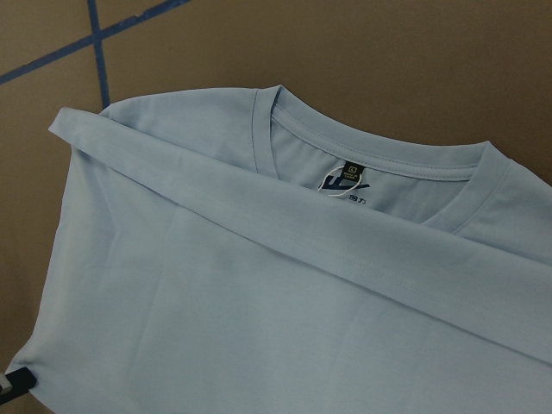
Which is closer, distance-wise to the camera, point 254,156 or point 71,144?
point 254,156

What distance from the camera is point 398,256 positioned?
0.289 m

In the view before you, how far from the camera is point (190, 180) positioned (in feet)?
1.148

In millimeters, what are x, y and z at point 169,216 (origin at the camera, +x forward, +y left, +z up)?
(357, 96, -9)

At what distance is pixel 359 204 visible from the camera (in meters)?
0.304

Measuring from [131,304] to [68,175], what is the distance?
146 mm

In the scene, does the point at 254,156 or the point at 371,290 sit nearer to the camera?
the point at 371,290

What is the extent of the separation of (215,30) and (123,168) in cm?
15.1

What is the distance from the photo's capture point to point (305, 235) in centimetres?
31.4

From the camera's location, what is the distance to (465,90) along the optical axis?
0.281 metres

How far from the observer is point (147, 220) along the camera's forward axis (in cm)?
36.6

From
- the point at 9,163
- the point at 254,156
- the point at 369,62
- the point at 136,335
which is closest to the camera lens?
the point at 369,62

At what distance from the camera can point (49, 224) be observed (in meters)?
0.406

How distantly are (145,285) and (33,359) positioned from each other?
0.158m

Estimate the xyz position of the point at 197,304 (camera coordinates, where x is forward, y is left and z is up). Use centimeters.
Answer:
(34.3, 6.8, -8.5)

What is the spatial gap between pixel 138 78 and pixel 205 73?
0.071 meters

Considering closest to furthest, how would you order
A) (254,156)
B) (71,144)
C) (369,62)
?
(369,62) < (254,156) < (71,144)

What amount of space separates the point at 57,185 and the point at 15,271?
105mm

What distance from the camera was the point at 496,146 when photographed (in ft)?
0.897

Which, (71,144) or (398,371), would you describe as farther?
(71,144)

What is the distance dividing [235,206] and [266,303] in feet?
0.274

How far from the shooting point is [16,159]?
16.71 inches

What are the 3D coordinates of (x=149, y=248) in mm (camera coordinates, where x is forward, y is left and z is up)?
(363, 116, -39)
